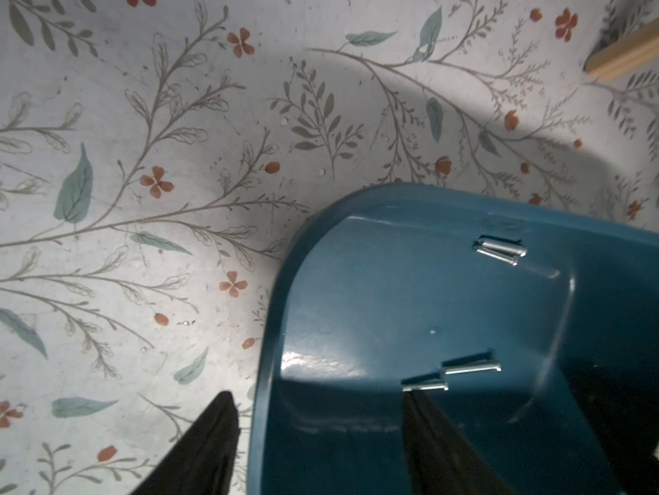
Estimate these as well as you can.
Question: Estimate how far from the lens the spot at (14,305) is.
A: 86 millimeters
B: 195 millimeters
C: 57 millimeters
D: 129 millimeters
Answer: D: 129 millimeters

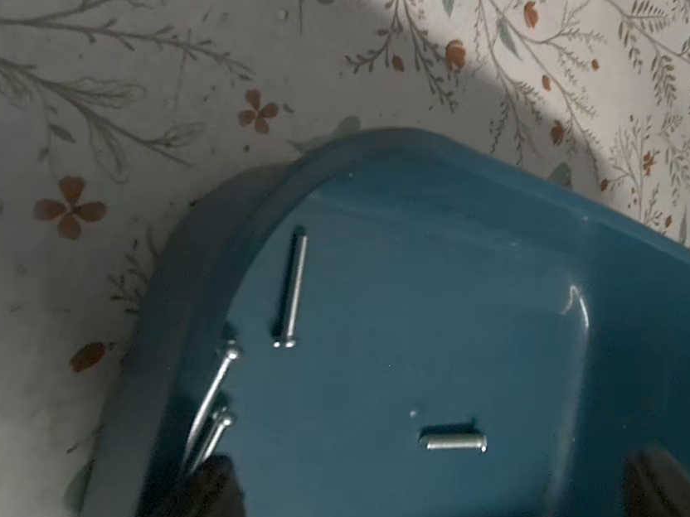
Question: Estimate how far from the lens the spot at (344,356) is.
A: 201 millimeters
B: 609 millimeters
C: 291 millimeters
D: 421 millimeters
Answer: A: 201 millimeters

